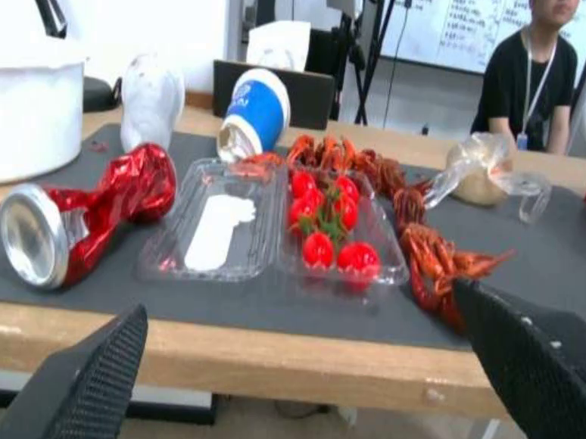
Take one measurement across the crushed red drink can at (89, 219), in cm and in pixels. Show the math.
Physical size: about 14.1 cm
Endpoints: (5, 248), (176, 191)
Size in pixels = sqrt((176 - 5)^2 + (248 - 191)^2) = 180 px
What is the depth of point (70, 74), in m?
0.39
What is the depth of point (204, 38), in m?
0.74
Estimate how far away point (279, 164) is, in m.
0.43
